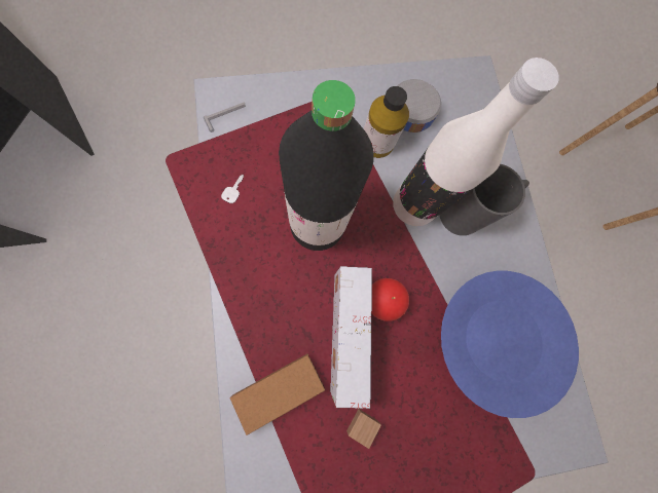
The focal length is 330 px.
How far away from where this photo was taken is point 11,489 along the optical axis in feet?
3.62

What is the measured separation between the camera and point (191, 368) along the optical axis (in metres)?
1.22

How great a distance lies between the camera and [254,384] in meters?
0.46

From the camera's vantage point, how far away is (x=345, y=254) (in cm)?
52.6

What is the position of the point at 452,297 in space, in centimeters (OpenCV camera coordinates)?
(18.7, 7.7, 50.3)

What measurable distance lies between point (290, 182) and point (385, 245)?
272 mm

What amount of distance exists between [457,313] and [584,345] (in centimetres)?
121.9

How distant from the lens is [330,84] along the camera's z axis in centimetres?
23.3

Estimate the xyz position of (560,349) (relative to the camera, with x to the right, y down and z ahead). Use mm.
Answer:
(352, 157, 505)

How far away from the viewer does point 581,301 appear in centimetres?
138.0

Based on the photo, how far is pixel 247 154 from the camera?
55.0 cm

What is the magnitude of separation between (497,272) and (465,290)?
0.06 m

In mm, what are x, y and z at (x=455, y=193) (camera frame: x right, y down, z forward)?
(154, -64, 403)

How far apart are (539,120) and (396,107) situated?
4.821 ft

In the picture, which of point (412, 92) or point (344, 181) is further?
point (412, 92)

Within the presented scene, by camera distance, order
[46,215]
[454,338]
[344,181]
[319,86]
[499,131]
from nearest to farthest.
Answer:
[319,86] < [344,181] < [499,131] < [454,338] < [46,215]

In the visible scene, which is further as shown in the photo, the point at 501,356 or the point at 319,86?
the point at 501,356

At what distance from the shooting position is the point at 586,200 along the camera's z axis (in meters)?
1.48

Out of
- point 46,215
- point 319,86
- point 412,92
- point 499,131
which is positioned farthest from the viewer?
point 46,215

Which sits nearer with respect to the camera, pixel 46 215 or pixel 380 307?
pixel 380 307

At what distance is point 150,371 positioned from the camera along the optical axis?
1.21 meters

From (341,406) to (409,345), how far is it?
158 mm

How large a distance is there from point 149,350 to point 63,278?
433 millimetres
